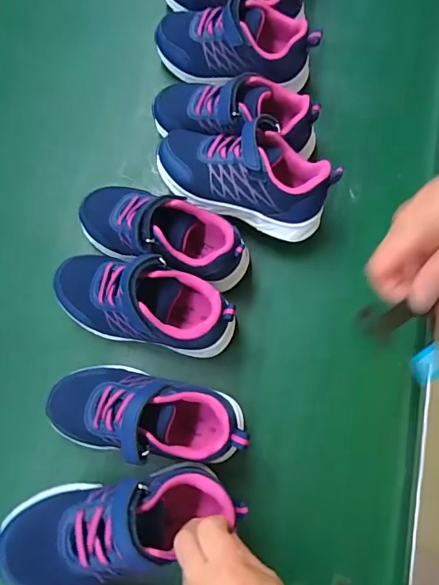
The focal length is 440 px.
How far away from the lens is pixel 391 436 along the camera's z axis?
400mm

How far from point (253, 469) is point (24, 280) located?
32.8cm

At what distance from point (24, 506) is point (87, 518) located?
0.054 m

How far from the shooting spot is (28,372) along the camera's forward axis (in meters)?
0.508

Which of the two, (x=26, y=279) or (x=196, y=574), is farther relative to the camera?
(x=26, y=279)

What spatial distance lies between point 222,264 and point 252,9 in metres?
0.271

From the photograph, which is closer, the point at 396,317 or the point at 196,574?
the point at 196,574

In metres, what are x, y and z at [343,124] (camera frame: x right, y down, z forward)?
(0.140, -0.190, 0.506)

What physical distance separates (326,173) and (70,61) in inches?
13.85

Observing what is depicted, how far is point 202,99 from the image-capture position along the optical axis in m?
0.449

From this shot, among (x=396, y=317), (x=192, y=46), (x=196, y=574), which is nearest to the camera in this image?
(x=196, y=574)

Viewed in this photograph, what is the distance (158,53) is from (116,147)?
12.9 centimetres

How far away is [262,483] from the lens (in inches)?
15.34

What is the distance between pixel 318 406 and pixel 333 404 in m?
0.014

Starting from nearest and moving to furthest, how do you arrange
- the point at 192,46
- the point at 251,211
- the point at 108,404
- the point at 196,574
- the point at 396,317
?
the point at 196,574
the point at 396,317
the point at 108,404
the point at 251,211
the point at 192,46

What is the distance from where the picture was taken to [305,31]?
444mm

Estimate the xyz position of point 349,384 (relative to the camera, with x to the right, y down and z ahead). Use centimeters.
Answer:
(11.9, 8.5, 41.0)

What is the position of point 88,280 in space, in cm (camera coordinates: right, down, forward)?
(-12.0, -1.1, 40.5)

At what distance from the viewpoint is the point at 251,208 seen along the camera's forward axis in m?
0.414

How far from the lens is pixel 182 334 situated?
37.5 cm

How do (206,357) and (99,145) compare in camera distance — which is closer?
(206,357)

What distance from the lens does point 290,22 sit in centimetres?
46.2

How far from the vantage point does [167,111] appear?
0.460m
